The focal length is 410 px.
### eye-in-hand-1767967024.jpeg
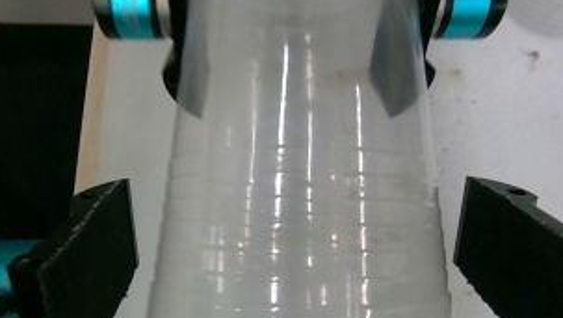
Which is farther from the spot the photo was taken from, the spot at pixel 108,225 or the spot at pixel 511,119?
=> The farther one is the spot at pixel 511,119.
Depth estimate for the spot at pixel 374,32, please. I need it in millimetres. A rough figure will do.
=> I'd estimate 103 millimeters.
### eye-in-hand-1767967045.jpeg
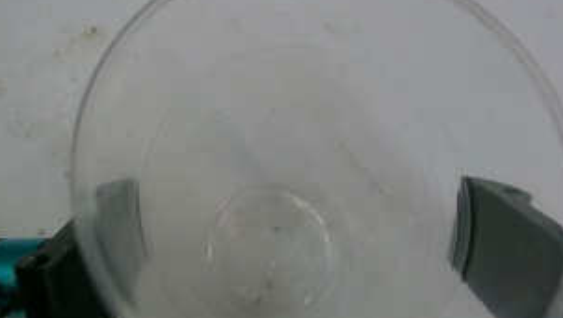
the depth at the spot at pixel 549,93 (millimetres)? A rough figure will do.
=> It's 183 millimeters away.
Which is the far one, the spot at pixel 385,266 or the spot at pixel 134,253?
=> The spot at pixel 385,266 is the farther one.
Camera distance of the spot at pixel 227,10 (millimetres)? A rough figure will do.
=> It's 178 millimeters away.
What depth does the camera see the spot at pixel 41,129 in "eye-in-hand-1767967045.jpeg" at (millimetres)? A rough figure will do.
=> Around 147 millimeters.
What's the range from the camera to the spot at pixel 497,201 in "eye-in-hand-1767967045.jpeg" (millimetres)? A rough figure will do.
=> Looks like 90 millimeters.
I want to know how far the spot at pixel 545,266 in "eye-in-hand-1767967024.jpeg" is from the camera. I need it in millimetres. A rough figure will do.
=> The spot at pixel 545,266 in "eye-in-hand-1767967024.jpeg" sits about 76 millimeters away.
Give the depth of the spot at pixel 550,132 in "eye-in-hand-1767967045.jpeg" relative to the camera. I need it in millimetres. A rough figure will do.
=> Depth: 176 millimeters.
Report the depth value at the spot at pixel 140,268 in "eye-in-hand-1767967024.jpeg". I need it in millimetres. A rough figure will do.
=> It's roughly 204 millimeters from the lens.
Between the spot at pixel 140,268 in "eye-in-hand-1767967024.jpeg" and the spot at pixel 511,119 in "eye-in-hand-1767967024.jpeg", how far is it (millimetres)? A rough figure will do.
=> Straight line: 224 millimeters.
